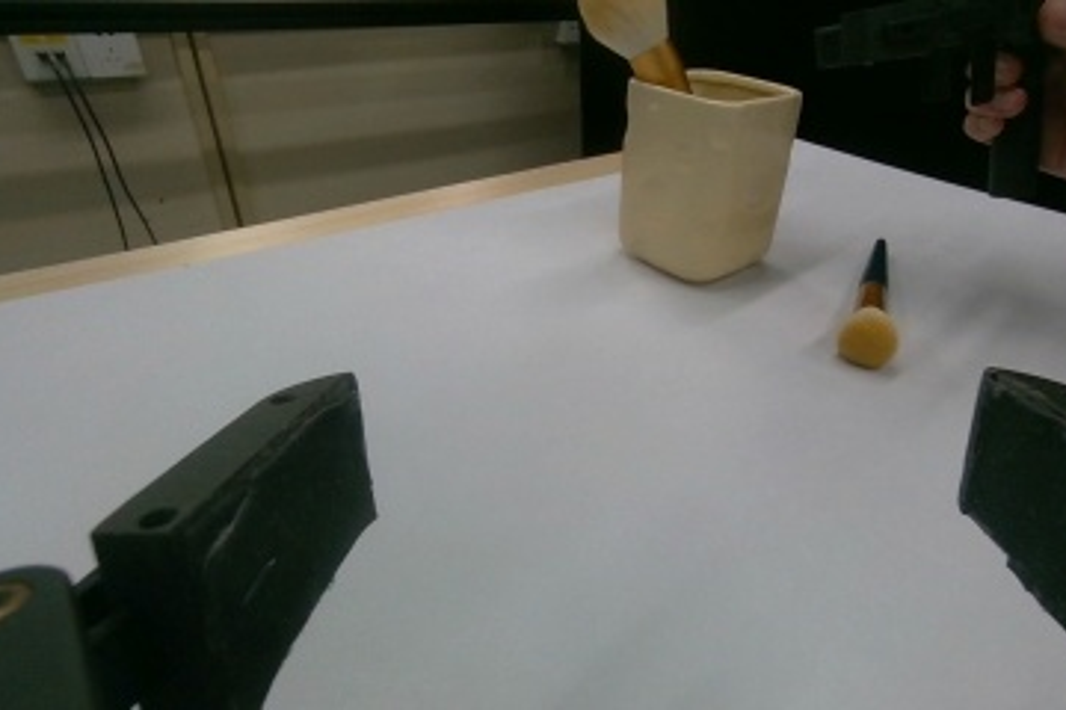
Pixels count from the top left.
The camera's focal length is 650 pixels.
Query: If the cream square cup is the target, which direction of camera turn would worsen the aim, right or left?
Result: left
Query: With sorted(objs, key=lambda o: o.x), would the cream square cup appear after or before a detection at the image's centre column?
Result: after
